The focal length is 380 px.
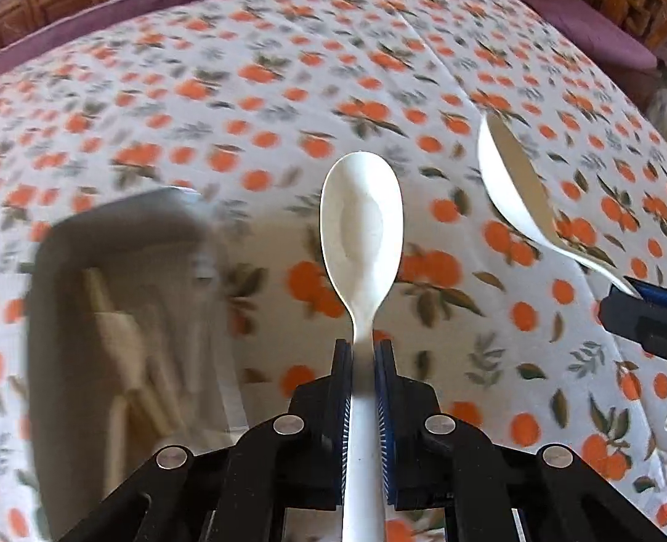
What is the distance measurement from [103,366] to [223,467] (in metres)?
0.18

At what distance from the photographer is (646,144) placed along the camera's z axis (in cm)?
33.3

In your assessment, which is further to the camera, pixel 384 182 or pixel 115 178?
pixel 115 178

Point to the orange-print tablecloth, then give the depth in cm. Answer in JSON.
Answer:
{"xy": [488, 40], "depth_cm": 41.1}

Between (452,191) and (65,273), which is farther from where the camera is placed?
(452,191)

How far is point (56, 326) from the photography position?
19.1cm

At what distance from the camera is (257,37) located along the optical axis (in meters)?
0.39

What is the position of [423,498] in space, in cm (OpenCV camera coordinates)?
(1.7, 4.7, 6.6)

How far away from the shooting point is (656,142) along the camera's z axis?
0.34 m

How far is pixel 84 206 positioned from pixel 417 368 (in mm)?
287

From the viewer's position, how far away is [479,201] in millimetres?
273

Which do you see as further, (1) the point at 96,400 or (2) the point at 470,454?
(1) the point at 96,400

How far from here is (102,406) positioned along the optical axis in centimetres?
19.3

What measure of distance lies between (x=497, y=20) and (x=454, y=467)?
619 mm

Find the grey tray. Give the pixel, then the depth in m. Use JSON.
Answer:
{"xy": [75, 244], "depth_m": 0.210}

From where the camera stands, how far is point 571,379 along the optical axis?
20.6cm

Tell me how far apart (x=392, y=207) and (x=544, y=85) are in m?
0.37

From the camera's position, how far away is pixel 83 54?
0.40 metres

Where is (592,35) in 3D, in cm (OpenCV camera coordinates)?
(67.4, -62.6, 68.4)
